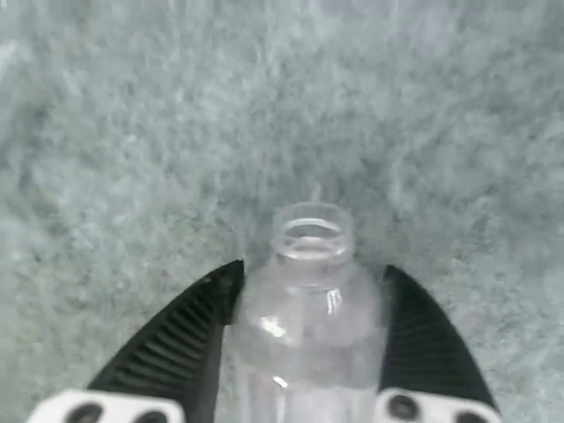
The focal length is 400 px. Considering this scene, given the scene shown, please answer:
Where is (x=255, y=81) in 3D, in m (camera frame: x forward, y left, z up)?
(0.106, 0.009, 0.035)

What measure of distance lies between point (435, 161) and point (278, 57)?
52 mm

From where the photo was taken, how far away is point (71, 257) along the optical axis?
13.3 centimetres

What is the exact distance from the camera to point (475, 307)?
0.13 metres

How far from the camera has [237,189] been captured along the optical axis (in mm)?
119

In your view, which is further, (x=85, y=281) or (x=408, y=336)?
(x=85, y=281)

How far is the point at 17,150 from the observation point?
118 millimetres

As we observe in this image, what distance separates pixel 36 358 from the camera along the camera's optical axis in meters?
0.15

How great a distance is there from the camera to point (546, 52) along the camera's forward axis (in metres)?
0.10

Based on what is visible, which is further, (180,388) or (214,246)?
(214,246)

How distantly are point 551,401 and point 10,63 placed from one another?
0.21 m

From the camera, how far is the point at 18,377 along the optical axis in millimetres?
160

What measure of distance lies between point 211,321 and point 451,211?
7.6cm

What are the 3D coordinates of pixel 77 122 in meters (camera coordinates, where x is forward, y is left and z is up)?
(0.114, 0.061, 0.026)

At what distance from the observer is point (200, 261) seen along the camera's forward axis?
0.430 feet

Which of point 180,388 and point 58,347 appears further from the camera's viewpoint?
point 58,347

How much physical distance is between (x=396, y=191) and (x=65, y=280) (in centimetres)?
11.4

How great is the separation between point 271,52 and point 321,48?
0.50 inches

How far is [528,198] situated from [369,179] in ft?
0.15

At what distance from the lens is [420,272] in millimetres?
128

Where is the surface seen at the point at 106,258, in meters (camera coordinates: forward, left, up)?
(0.133, 0.061, -0.015)
